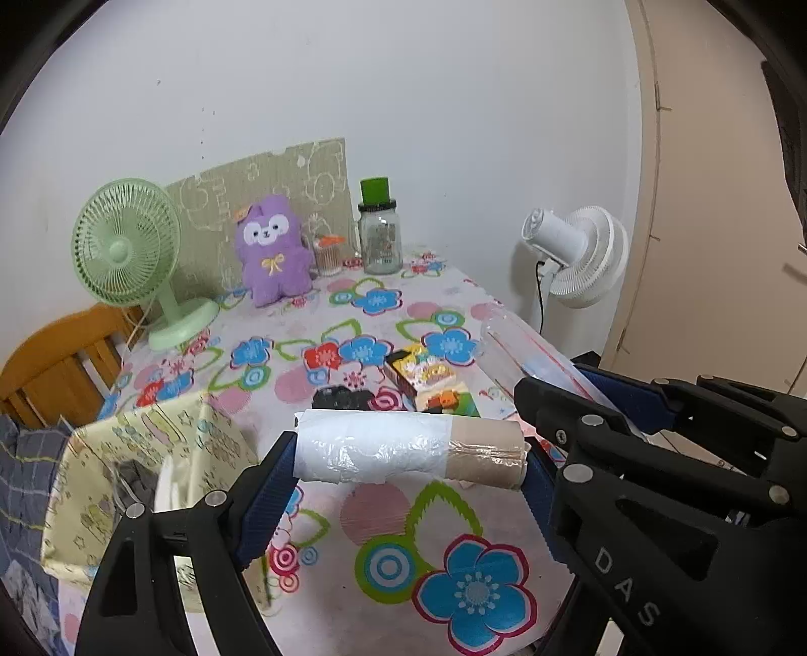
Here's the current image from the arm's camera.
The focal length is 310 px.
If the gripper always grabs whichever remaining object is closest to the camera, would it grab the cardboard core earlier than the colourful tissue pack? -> Yes
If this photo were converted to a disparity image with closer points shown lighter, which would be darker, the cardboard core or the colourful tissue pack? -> The colourful tissue pack
